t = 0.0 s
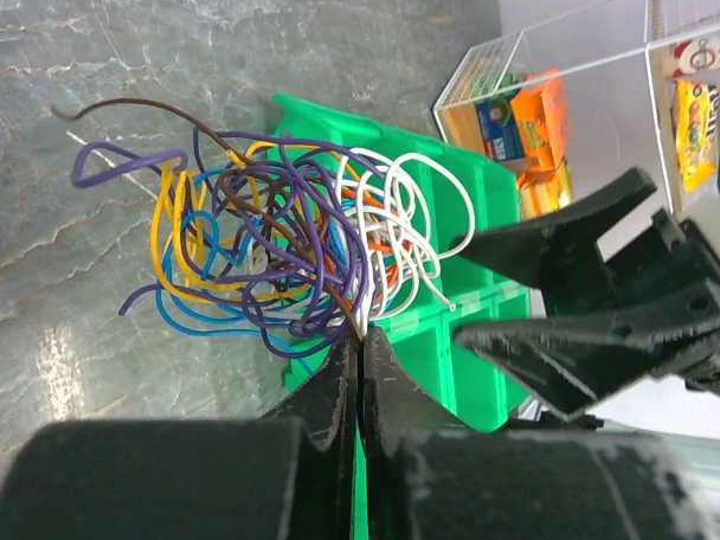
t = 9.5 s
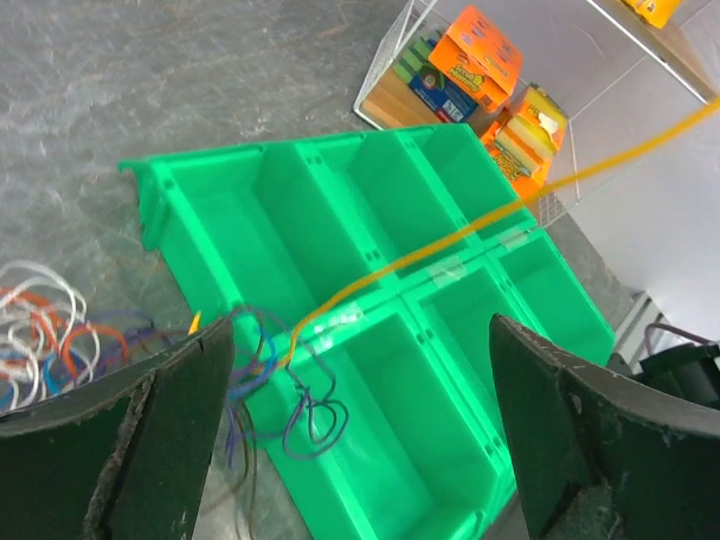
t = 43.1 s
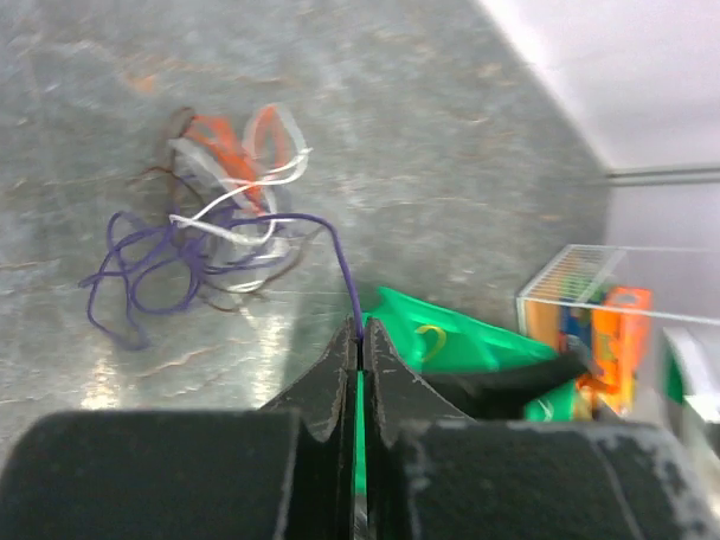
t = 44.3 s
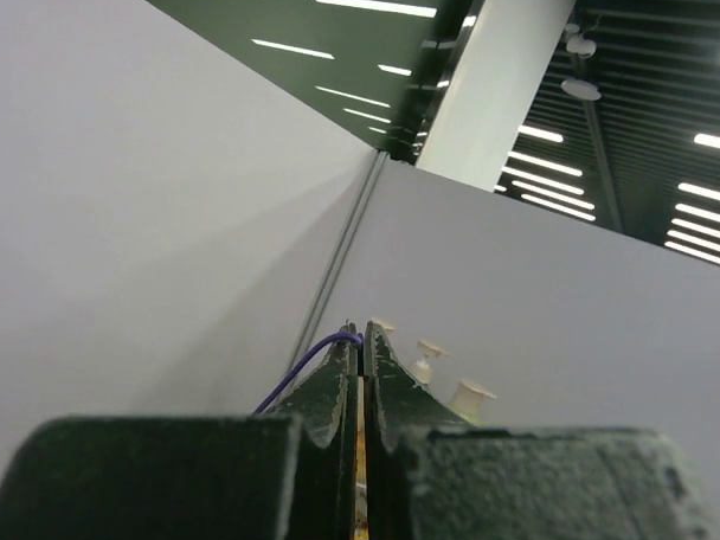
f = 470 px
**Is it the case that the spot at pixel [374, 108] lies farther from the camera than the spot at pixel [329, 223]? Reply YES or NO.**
YES

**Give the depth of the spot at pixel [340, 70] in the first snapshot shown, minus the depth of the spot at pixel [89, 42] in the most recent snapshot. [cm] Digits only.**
-11.9

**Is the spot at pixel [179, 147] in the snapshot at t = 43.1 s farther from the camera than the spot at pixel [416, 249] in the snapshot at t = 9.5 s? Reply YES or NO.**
NO

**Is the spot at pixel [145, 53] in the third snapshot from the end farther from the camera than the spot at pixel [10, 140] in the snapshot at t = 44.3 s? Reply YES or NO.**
NO

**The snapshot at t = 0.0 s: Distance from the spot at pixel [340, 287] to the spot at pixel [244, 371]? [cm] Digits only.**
20.8

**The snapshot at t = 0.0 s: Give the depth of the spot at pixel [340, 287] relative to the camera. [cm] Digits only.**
15.2

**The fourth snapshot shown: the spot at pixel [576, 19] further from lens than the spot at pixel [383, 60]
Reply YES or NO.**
YES

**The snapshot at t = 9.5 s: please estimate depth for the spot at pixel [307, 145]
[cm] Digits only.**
36.5

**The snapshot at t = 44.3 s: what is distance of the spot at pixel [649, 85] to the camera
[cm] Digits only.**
205.5

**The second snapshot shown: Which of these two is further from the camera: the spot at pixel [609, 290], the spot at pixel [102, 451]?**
spot at pixel [609, 290]

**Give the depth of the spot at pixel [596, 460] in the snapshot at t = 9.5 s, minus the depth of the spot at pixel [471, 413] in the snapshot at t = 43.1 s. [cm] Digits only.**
-17.8

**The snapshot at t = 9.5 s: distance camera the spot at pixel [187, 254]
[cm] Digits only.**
30.1

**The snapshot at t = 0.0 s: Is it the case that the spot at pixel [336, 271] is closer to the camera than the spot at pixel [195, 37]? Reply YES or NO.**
YES

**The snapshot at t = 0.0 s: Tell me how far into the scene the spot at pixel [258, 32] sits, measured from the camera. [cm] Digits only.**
36.5

